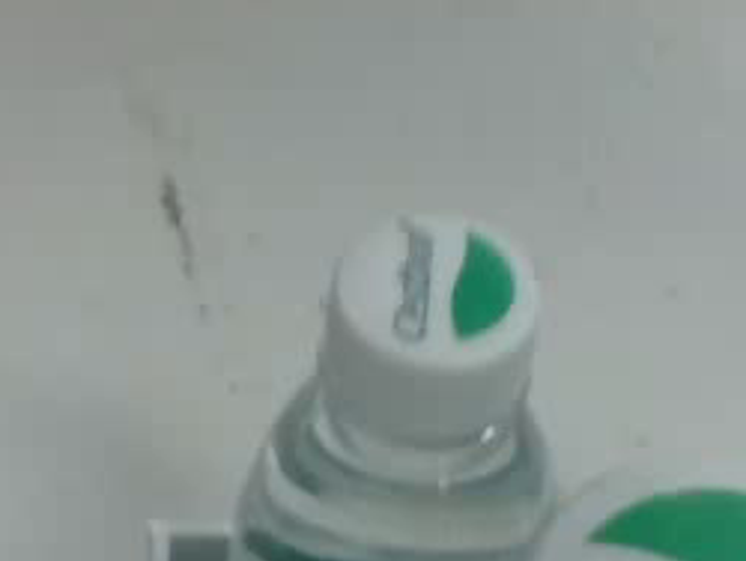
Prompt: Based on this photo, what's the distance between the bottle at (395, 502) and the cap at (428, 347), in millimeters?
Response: 36 mm

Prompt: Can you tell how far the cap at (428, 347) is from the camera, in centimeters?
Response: 26.9 cm

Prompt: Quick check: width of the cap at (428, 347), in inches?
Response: 1.2 in

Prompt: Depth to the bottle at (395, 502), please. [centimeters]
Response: 29.6 cm

